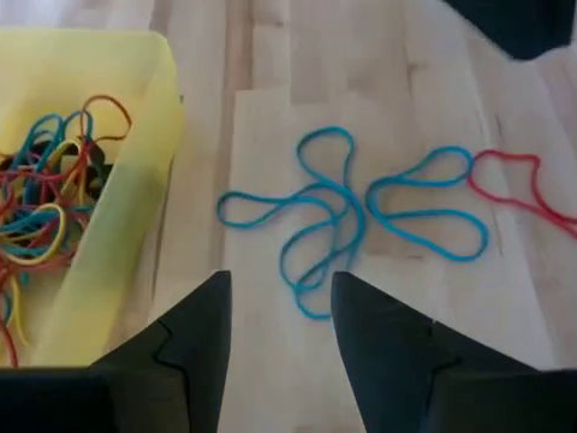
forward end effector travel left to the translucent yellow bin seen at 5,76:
25 cm
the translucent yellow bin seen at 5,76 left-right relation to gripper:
Left
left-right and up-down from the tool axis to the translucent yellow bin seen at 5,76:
Left: 21 cm, up: 6 cm
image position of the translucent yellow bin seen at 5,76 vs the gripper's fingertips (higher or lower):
Higher
